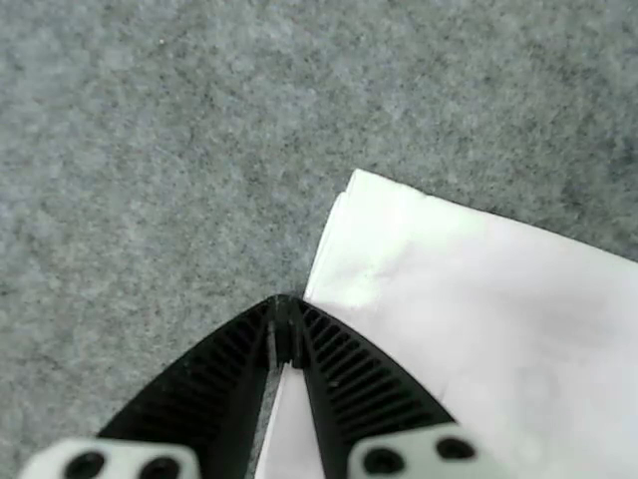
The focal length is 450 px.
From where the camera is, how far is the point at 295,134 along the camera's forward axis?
0.121 m

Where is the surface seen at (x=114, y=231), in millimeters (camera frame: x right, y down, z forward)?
(-53, -1, 125)

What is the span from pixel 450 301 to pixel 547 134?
0.166ft

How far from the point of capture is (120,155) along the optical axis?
0.123m

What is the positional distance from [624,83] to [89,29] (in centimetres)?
14.1

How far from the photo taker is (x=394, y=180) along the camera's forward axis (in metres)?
0.121

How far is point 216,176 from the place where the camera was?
123mm

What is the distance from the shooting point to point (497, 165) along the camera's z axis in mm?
120

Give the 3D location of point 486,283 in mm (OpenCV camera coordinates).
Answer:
(47, 13, 119)

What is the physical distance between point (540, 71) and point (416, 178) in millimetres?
42

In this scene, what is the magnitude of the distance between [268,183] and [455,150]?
0.050 metres

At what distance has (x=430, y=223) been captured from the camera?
11.8 cm

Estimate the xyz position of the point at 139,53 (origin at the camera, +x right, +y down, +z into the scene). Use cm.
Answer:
(-4.5, -4.8, 12.1)

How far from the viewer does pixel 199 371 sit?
0.314ft

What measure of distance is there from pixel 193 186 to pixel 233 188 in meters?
0.011

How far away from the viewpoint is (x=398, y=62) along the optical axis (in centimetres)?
11.9

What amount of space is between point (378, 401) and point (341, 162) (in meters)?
0.062

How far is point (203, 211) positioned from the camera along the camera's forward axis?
4.87 inches
